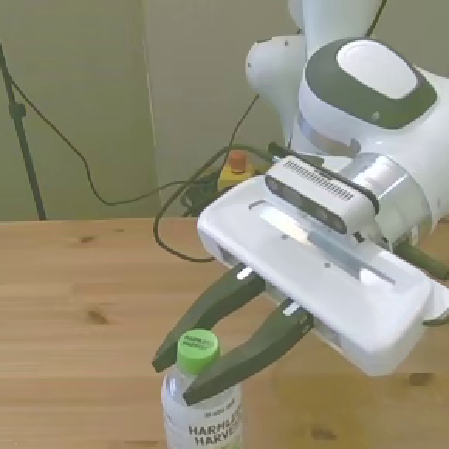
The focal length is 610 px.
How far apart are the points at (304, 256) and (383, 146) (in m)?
0.109
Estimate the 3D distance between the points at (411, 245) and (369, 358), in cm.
11.3
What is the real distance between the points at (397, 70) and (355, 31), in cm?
19.0
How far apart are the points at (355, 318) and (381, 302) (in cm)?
2.1
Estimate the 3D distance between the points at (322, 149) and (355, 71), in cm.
7.2
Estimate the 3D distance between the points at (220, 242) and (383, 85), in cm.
17.5
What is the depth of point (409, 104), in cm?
46.7
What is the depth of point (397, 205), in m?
0.440
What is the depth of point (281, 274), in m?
0.439
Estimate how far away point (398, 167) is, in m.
0.451
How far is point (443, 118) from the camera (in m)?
0.471
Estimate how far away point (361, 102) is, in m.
0.469
